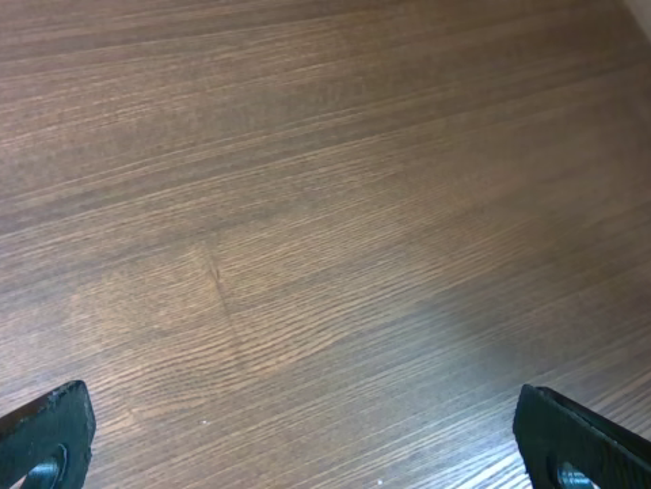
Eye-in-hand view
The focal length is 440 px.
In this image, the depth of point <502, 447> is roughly 31 centimeters.
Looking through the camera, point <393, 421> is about 30 centimeters away.
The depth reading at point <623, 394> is 34 centimeters.
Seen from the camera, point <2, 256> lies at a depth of 28 centimeters.
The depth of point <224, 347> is 29 centimeters.
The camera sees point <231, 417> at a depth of 28 centimeters.
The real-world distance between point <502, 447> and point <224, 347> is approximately 21 centimeters.
